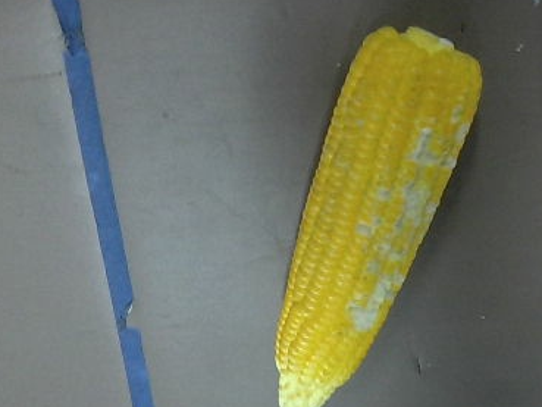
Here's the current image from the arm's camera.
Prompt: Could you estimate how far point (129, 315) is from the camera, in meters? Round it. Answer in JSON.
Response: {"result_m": 0.34}

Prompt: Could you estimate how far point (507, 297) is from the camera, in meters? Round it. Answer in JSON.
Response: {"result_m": 0.33}

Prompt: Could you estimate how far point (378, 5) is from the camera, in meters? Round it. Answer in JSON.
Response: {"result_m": 0.27}

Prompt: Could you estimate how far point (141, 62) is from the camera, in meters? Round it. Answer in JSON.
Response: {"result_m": 0.29}

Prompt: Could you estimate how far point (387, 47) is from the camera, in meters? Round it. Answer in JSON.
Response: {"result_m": 0.26}

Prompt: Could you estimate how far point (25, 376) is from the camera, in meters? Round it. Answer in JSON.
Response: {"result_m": 0.36}

